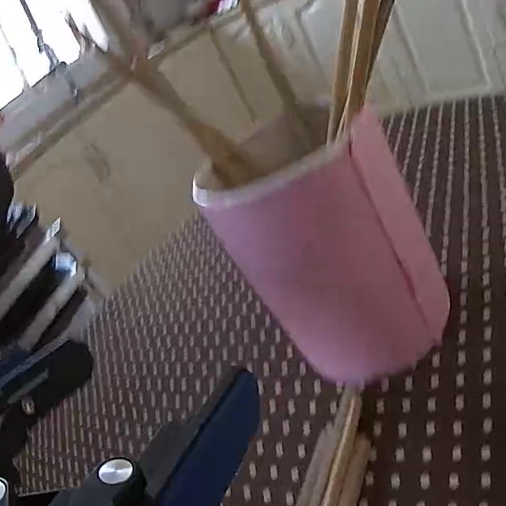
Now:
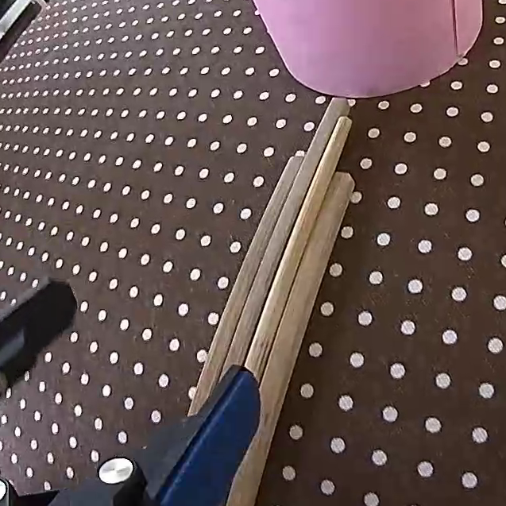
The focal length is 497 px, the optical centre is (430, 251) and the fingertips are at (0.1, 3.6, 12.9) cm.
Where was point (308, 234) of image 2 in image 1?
[341, 485]
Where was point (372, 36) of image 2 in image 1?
[365, 340]
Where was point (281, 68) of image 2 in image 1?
[304, 361]
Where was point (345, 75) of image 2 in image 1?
[353, 366]
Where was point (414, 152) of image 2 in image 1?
[410, 417]
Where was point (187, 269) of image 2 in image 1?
out of view
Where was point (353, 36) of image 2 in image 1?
[352, 341]
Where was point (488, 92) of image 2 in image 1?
[459, 363]
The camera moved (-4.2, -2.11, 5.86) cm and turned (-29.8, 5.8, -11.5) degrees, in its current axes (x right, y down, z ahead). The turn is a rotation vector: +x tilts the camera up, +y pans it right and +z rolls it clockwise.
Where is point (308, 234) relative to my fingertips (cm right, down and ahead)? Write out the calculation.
Match in image 1: (341, 485)
Lens distortion: too large to triangulate
Depth ≈ 15.6 cm
Right of the camera = (x - centre x) × depth / focal length = (308 - 430) × 15.6 / 497 = -3.8 cm
Down from the camera = (y - centre y) × depth / focal length = (234 - 251) × 15.6 / 497 = -0.5 cm
Offset = (right, down, depth) - fingertips = (-3.8, -0.5, 15.6) - (0.1, 3.6, 12.9) = (-3.9, -4.1, 2.7) cm
Between the fingers? no
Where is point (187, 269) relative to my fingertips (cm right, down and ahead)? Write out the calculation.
Match in image 1: out of view, so can't triangulate
Depth ≈ 16.2 cm
Right of the camera ≈ -8.7 cm
Down from the camera ≈ 0.7 cm
Offset = (right, down, depth) - fingertips = (-8.7, 0.7, 16.2) - (0.1, 3.6, 12.9) = (-8.8, -2.9, 3.3) cm
Between the fingers? no
